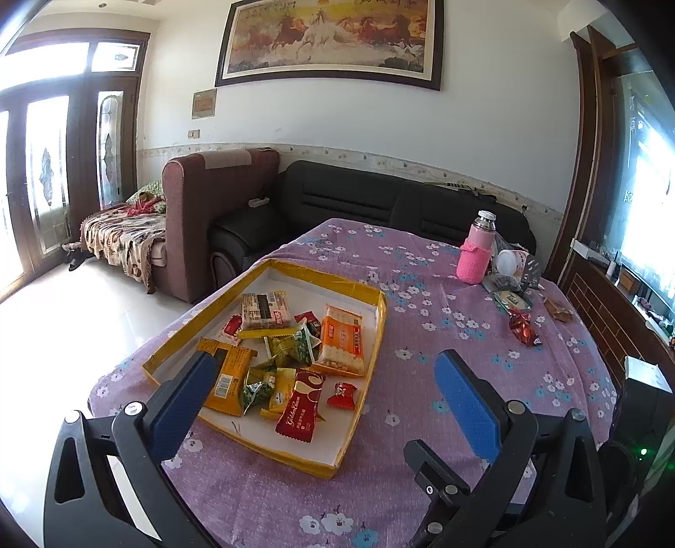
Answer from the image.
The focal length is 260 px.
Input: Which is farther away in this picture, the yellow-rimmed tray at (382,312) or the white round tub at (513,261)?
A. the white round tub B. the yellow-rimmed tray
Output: A
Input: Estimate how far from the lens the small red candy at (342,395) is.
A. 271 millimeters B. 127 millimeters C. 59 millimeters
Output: A
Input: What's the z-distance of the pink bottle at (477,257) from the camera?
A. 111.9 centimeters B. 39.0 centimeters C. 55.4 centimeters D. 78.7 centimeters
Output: C
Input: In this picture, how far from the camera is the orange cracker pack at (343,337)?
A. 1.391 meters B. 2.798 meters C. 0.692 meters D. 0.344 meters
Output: D
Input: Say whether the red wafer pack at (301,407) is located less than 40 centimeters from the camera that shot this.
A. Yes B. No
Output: A
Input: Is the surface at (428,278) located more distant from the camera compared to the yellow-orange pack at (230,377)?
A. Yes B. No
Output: A
